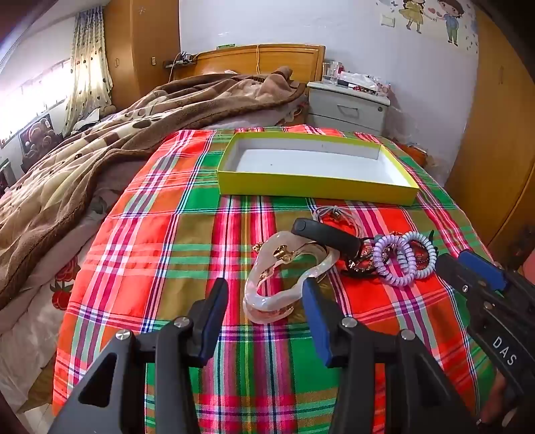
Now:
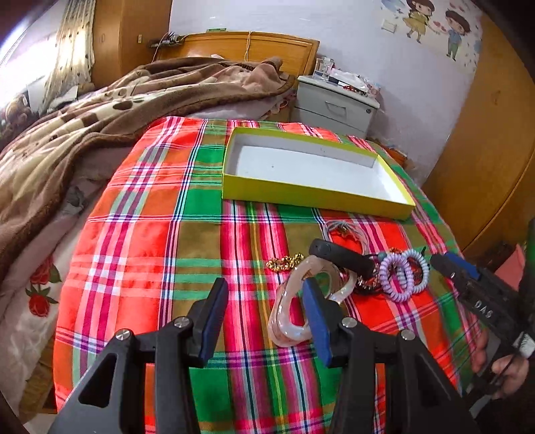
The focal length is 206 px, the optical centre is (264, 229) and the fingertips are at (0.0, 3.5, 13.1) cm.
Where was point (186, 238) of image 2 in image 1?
[184, 228]
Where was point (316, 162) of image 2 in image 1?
[318, 157]
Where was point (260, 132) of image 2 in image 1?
[262, 135]
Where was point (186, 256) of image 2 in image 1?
[181, 242]
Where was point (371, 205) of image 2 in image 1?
[369, 191]
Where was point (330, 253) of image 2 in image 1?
[306, 229]
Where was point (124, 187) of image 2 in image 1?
[138, 191]
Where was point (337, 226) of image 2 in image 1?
[328, 211]
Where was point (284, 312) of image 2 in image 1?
[262, 289]
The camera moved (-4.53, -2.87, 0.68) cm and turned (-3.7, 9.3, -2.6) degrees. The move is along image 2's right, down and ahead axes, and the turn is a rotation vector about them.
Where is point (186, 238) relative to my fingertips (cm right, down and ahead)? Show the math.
In image 1: (184, 228)
Lens distortion: small
With the camera's turn undone = (184, 228) rotated by (3.7, -9.3, 2.6) degrees = (143, 209)
Disparity in x = 143 − 186 = -43 px
Pixels from centre = 143 − 264 = -121 px
Depth = (focal length × move right − pixels from centre × move ahead) / disparity = (206 × (-4.53) − (-121) × 0.68) / (-43) = (-933.18 − (-82.28)) / (-43) = -850.9 / (-43) = 19.8 cm
Right of the camera ≈ -7.9 cm
Down from the camera ≈ 0.9 cm
Offset = (right, down, depth) − fingertips = (-7.9, 0.9, 19.8) − (0.0, 3.5, 13.1) = (-7.9, -2.6, 6.7) cm
Would the fingertips close on that exact spot? no
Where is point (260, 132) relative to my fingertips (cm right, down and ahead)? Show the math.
In image 1: (262, 135)
Lens distortion: small
With the camera's turn undone = (262, 135) rotated by (3.7, -9.3, 2.6) degrees = (232, 116)
Disparity in x = 232 − 260 = -28 px
Pixels from centre = 232 − 264 = -32 px
Depth = (focal length × move right − pixels from centre × move ahead) / disparity = (206 × (-4.53) − (-32) × 0.68) / (-28) = (-933.18 − (-21.76)) / (-28) = -911.42 / (-28) = 32.6 cm
Right of the camera ≈ -0.6 cm
Down from the camera ≈ -16.8 cm
Offset = (right, down, depth) − fingertips = (-0.6, -16.8, 32.6) − (0.0, 3.5, 13.1) = (-0.6, -20.3, 19.5) cm
Would the fingertips close on that exact spot? no
